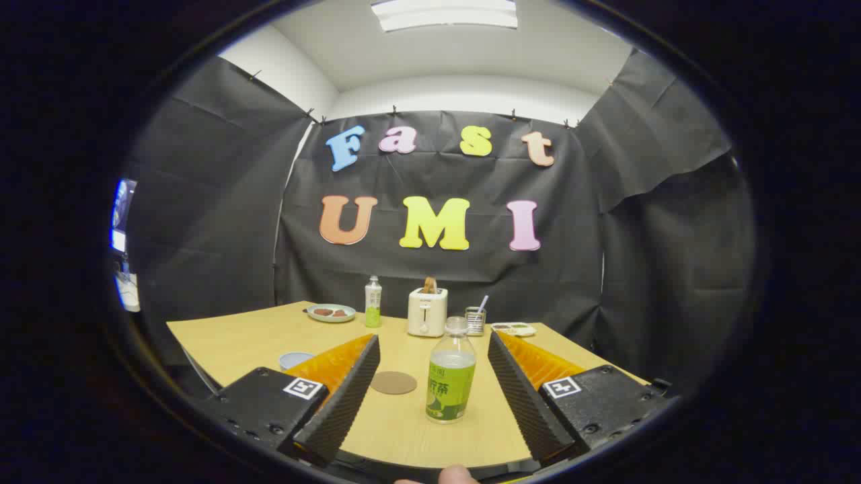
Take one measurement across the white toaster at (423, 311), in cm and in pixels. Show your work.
Physical size ≈ 12.4 cm
Edges: (407, 311), (446, 313)
Size in the image = √((446 - 407)² + (313 - 311)²) = 39 px
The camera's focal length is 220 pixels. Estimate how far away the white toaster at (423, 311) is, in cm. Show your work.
Distance from the camera = focal length · physical size / size in the image = 220 · 12.4 / 39 = 69.9 cm
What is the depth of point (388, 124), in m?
1.14
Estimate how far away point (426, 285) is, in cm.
72.7
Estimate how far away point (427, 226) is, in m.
1.01
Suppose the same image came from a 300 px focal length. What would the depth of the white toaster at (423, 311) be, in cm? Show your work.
Distance from the camera = focal length · physical size / size in the image = 300 · 12.4 / 39 = 95.4 cm
